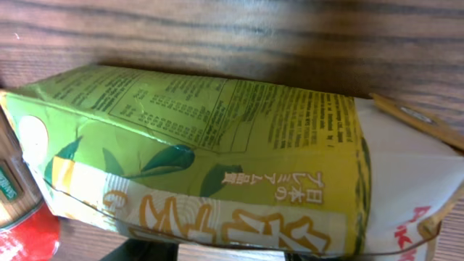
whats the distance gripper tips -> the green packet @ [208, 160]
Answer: 0.042 meters
